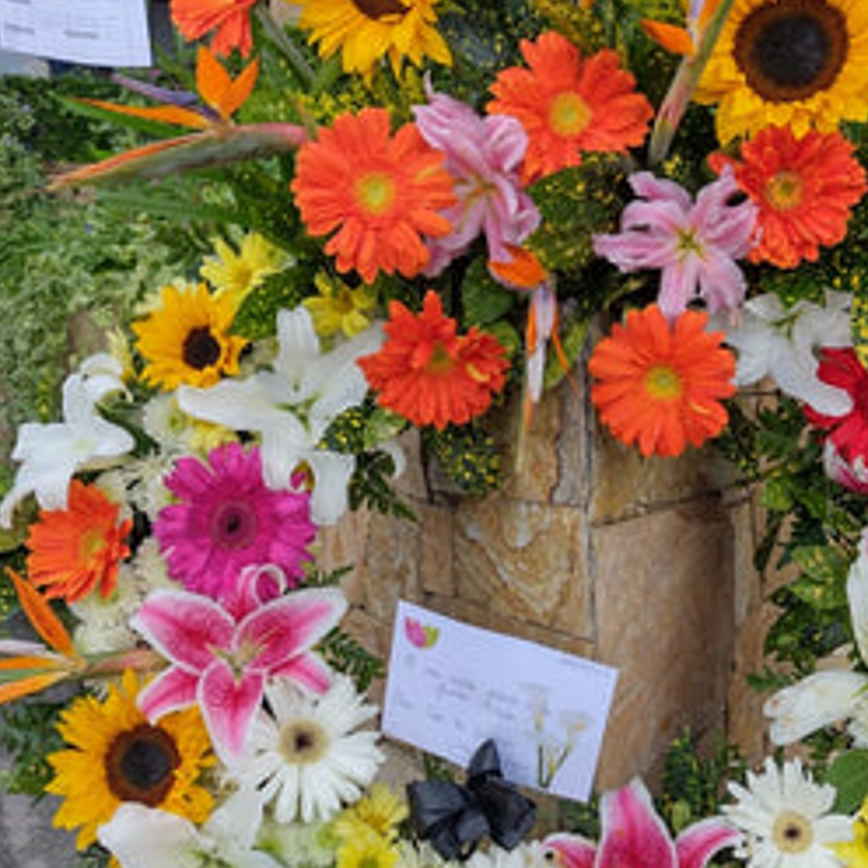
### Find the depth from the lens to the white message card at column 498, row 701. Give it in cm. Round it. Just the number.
112

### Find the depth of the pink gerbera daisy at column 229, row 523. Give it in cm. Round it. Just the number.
106

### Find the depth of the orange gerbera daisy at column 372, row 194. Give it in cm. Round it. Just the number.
93

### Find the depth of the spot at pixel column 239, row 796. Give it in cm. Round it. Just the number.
104

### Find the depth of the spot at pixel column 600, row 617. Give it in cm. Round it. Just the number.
111

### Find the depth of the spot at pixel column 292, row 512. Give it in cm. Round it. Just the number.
105

